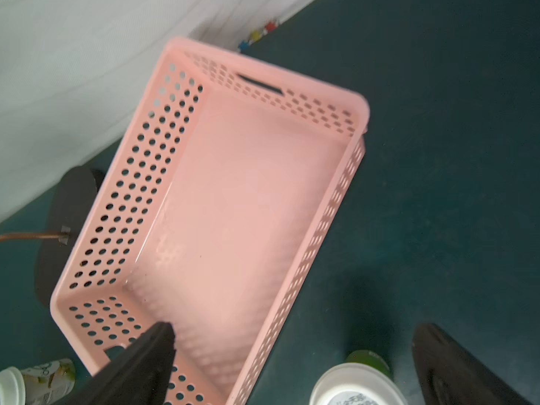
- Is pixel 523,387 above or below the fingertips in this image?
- Below.
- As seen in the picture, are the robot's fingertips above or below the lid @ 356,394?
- Above.
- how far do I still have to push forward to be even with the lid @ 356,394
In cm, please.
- 3.7 centimetres.
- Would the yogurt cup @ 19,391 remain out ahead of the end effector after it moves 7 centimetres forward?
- Yes.
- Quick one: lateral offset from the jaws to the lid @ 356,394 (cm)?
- Right 4.7 centimetres.
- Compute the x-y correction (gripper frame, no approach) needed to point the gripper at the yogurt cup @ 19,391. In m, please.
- Left 0.343 metres and down 0.259 metres.
